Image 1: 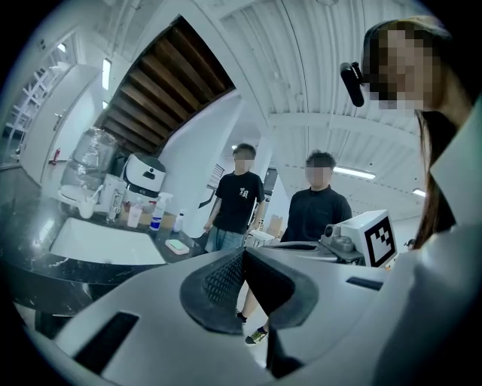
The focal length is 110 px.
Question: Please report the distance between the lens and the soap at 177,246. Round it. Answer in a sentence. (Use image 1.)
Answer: The distance between the lens and the soap at 177,246 is 52 cm.

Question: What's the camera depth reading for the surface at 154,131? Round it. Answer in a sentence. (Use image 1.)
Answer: The distance from the camera to the surface at 154,131 is 165 cm.

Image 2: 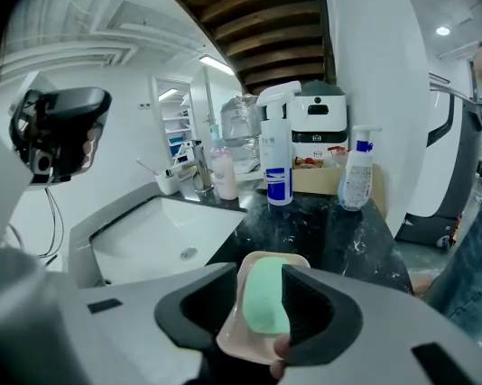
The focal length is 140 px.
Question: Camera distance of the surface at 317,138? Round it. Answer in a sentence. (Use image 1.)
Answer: The distance between the lens and the surface at 317,138 is 188 cm.

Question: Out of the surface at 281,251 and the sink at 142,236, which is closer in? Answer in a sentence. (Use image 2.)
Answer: Of the surface at 281,251 and the sink at 142,236, the shallower in depth is the surface at 281,251.

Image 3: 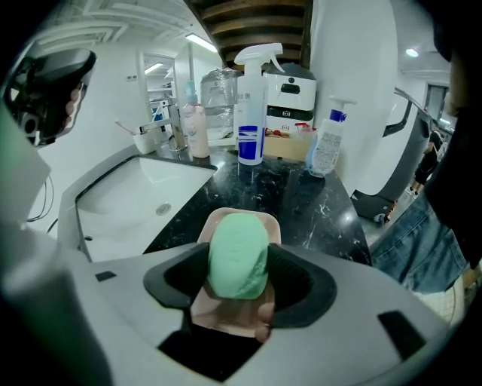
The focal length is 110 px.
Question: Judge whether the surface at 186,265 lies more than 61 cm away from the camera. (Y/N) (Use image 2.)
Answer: N

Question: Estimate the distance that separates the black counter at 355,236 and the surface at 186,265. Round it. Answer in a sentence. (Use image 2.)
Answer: The vector from the black counter at 355,236 to the surface at 186,265 has a length of 44 cm.

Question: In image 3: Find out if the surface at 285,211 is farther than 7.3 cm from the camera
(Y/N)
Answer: Y

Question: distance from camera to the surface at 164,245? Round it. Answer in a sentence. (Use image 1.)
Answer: Along the camera's viewing axis, the surface at 164,245 is 49 cm out.

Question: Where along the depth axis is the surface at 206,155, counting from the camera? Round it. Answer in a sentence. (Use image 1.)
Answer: The camera depth at the surface at 206,155 is 132 cm.

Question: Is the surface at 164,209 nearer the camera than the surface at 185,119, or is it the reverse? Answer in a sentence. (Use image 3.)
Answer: Between the surface at 164,209 and the surface at 185,119, the one closer to the camera is the surface at 185,119.

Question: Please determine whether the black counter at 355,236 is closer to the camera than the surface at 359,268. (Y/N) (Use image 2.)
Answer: N

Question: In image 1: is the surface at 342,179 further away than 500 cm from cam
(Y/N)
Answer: N

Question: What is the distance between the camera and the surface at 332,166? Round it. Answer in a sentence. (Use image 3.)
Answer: Seen from the camera, the surface at 332,166 lies at a depth of 21 cm.

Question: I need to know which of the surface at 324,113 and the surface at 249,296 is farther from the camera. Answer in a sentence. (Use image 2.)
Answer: Between the surface at 324,113 and the surface at 249,296, the object deeper in the scene is the surface at 324,113.

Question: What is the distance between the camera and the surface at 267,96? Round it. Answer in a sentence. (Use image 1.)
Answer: The surface at 267,96 appears at a camera distance of 147 cm.

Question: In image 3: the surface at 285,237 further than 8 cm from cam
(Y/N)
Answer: Y

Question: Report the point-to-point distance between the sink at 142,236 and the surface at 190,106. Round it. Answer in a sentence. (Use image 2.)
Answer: From the sink at 142,236 to the surface at 190,106 it is 321 cm.

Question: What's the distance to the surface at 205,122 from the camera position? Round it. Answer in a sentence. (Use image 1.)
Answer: The camera is separated from the surface at 205,122 by 165 cm.

